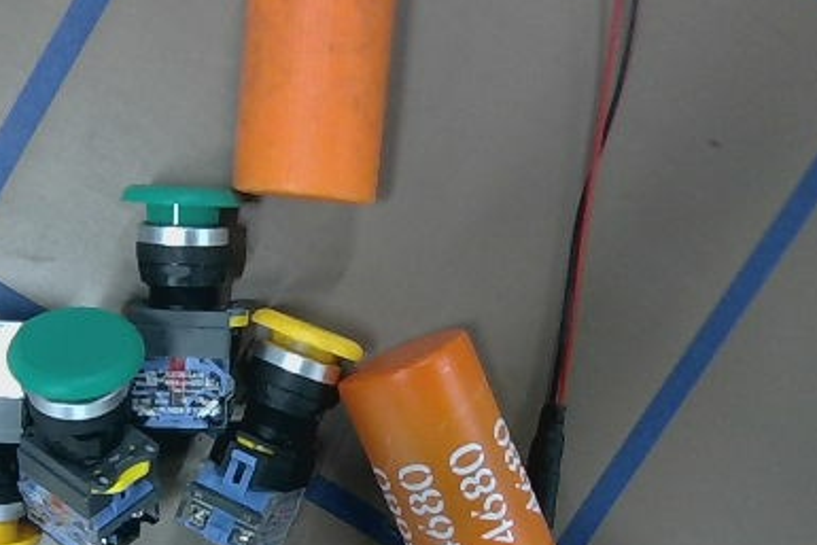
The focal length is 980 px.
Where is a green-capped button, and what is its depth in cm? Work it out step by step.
Position in the image: (71, 357)
Opposite edges: (7, 355), (143, 355)
Apparent span = 143 - 7 = 136 px
Physical span: about 3.7 cm
Distance from the camera = focal length * physical span / apparent span = 980 * 3.7 / 136 = 26.7 cm
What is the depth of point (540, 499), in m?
0.344
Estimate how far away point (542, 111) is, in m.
0.334
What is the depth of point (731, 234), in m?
0.343
